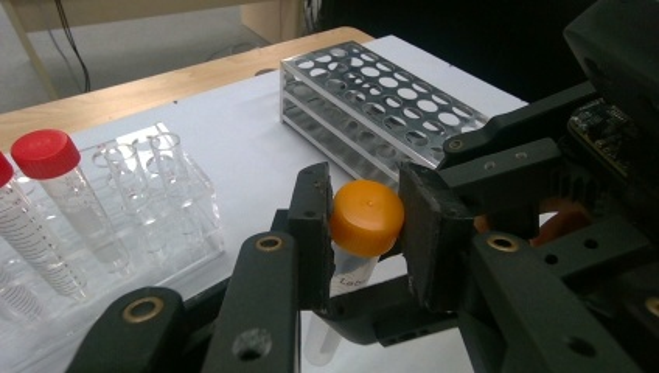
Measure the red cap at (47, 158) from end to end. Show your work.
Physical span ≈ 2.1 cm
Edges: (34, 132), (56, 176)
Apparent span = √((56 - 34)² + (176 - 132)²) = 49 px
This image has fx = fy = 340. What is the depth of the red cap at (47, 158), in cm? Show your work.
Distance = focal length · physical span / apparent span = 340 · 2.1 / 49 = 14.6 cm
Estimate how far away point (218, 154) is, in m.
0.333
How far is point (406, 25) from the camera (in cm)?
122.1
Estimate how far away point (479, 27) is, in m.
1.018
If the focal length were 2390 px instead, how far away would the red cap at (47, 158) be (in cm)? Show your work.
Distance = focal length · physical span / apparent span = 2390 · 2.1 / 49 = 102.4 cm
